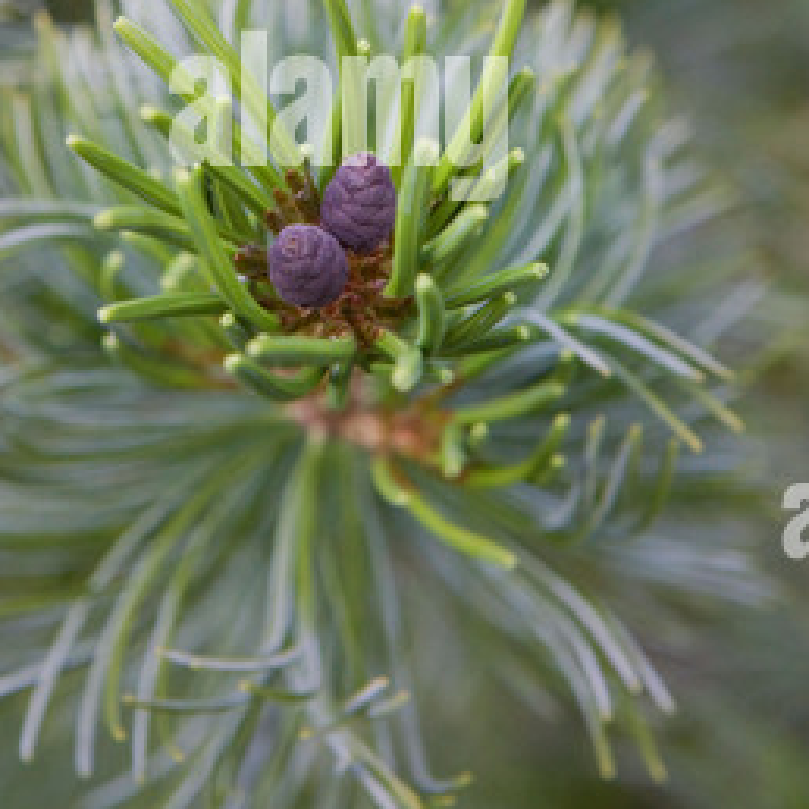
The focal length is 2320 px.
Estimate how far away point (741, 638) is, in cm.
29.0
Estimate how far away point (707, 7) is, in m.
0.295
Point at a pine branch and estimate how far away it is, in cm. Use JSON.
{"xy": [311, 428], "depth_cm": 22.5}
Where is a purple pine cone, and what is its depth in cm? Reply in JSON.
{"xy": [362, 202], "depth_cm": 18.9}
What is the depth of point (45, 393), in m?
0.220
